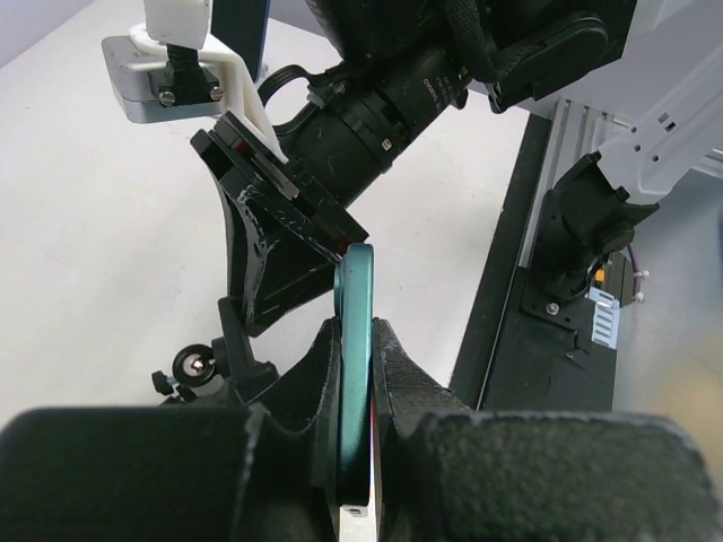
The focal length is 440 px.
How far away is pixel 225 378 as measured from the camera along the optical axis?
27.1cm

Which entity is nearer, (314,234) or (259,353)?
(314,234)

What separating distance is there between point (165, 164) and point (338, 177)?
0.401 meters

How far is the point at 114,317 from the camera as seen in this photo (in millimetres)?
447

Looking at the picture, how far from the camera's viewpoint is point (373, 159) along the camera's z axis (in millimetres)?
237

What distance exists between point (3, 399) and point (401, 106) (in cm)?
43.4

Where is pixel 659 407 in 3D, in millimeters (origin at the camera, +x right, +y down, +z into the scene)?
(316, 138, 470)

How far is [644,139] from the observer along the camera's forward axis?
0.382 metres

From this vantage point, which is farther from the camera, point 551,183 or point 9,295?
point 551,183

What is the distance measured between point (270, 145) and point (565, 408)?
0.402m

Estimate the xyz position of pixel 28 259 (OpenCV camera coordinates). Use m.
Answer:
(-0.357, -0.020, 0.465)

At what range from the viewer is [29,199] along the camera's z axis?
0.500 metres

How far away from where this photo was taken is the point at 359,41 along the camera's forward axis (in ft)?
0.659

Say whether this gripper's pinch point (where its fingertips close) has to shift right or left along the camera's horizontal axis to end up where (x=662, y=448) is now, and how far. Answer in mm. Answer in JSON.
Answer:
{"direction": "right", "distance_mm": 23}

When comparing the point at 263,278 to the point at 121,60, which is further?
the point at 263,278

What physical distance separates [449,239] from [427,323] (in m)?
0.118

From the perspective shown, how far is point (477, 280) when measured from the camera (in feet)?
1.711

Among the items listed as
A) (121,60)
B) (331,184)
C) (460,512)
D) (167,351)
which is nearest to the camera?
(460,512)

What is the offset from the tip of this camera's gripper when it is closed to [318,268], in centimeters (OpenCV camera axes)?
(-2.6, -2.3, 11.8)

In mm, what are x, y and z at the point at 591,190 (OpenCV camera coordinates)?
(222, -86, 431)

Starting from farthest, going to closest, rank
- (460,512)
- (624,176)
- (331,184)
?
(624,176) → (331,184) → (460,512)

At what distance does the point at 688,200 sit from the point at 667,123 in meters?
0.337

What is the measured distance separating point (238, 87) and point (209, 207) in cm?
36.5

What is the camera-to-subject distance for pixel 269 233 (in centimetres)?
23.3

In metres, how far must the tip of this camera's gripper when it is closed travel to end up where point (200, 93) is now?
0.116

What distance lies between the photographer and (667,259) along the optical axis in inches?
22.50

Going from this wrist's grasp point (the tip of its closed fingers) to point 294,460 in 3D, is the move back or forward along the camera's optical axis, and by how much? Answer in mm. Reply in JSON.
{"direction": "back", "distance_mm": 102}
